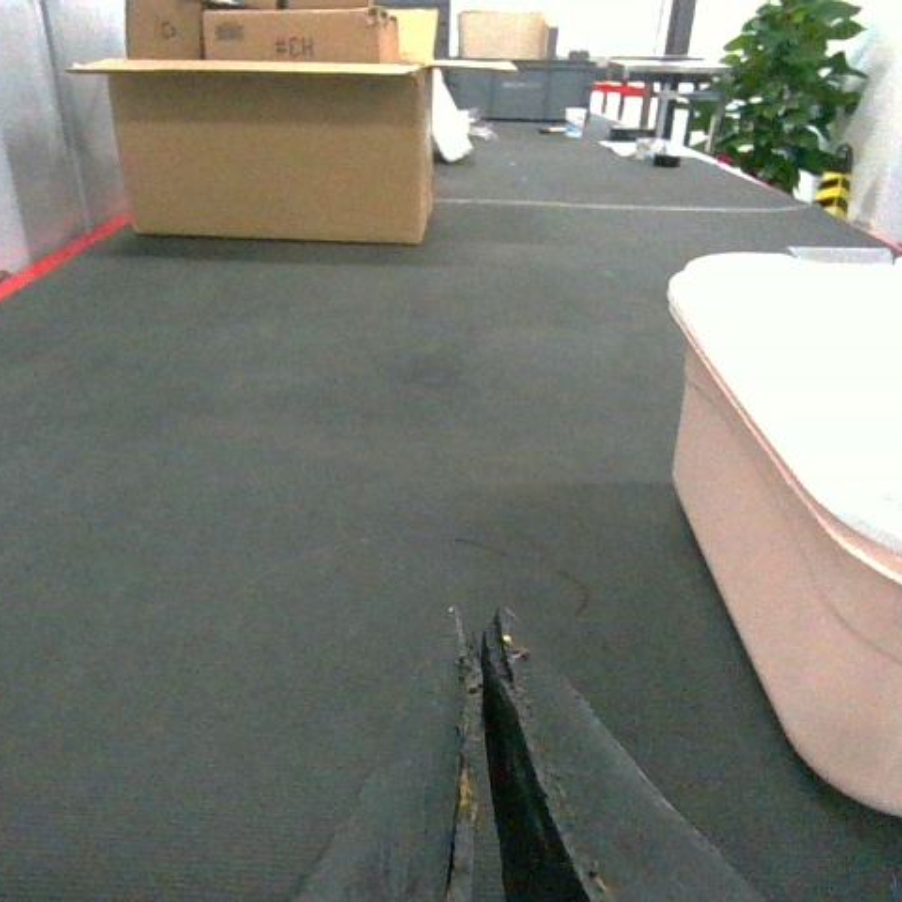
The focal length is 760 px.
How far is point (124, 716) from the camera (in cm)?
36.8
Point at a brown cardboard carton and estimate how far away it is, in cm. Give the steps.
Position in the image: (312, 36)
Edges: (203, 35), (397, 35)
Apparent size = 397 - 203 = 194 px
Physical size: about 28.1 cm
Distance from the camera = focal length * physical size / apparent size = 760 * 28.1 / 194 = 110.1 cm
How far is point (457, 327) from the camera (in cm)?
85.3
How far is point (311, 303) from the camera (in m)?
0.920
